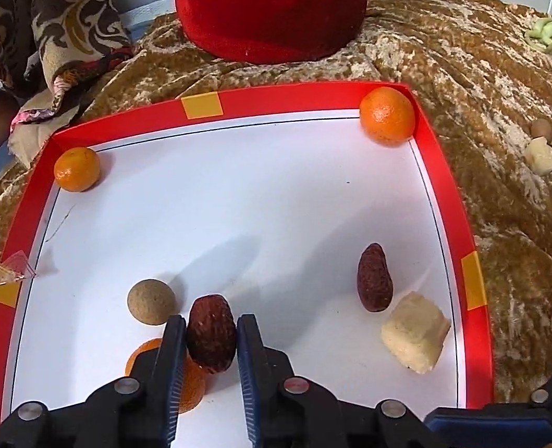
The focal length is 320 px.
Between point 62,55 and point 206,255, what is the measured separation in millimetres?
200

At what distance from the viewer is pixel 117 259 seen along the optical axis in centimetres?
16.6

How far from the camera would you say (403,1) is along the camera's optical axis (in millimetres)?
266

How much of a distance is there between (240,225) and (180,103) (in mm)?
91

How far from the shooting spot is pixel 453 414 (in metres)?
0.09

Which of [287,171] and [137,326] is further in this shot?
[287,171]

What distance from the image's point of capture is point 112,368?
0.444ft

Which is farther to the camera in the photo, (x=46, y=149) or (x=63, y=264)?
(x=46, y=149)

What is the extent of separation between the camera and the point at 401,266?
0.15m

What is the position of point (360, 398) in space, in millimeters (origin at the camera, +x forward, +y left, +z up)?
(123, -41, -75)

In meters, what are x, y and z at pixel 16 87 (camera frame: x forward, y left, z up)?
(0.212, 0.238, 0.139)

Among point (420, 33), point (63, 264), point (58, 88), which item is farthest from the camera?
point (420, 33)

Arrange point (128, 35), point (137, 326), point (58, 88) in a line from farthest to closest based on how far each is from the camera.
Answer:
1. point (128, 35)
2. point (58, 88)
3. point (137, 326)

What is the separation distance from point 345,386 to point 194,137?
0.573ft

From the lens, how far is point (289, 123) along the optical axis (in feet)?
0.66

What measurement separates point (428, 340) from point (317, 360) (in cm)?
5.0

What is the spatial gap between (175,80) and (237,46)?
2.21 inches

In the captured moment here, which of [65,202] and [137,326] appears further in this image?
[65,202]

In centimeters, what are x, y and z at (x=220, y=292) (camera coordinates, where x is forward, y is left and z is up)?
(15.2, 2.7, -3.3)

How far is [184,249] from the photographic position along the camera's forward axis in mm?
165

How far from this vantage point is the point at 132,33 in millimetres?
286

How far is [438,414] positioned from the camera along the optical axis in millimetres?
94

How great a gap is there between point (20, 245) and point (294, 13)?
247mm
